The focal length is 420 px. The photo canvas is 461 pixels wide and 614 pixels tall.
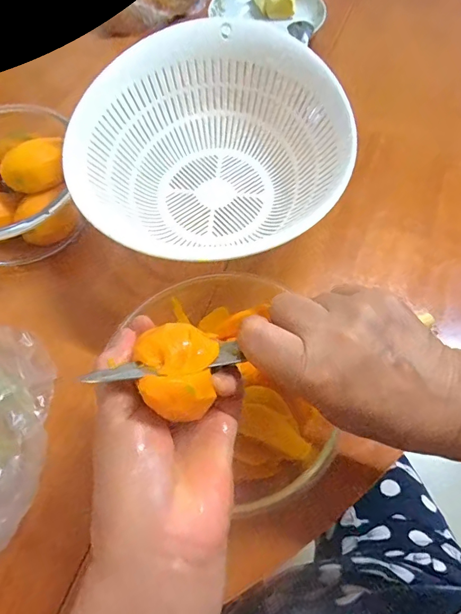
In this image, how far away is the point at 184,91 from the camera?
0.446 m

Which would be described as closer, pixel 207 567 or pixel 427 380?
pixel 207 567

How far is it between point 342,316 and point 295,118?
0.927 feet

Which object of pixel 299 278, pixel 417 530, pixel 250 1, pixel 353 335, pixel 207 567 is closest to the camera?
pixel 207 567

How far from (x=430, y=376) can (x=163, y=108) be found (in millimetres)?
380

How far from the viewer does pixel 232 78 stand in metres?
0.443

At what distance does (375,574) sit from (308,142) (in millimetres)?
422

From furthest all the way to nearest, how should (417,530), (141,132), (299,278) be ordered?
1. (417,530)
2. (141,132)
3. (299,278)

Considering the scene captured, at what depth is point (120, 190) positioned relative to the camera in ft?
1.319

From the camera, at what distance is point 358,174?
1.519 ft

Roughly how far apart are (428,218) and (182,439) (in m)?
0.356

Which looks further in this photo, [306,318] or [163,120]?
[163,120]

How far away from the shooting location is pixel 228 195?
43.8cm

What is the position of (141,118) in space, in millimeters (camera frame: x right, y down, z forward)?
(-93, -197, 434)

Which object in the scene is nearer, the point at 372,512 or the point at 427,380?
the point at 427,380

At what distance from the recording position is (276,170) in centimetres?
44.2

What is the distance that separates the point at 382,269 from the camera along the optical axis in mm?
399

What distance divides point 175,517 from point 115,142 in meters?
0.356

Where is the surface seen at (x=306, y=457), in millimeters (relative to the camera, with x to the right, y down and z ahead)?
(52, 105, 290)

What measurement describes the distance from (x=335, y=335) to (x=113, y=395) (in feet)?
0.373

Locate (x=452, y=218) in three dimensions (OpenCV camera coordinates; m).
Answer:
(0.234, -0.094, 0.440)

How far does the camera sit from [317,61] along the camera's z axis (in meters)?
0.396

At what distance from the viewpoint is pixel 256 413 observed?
296 mm
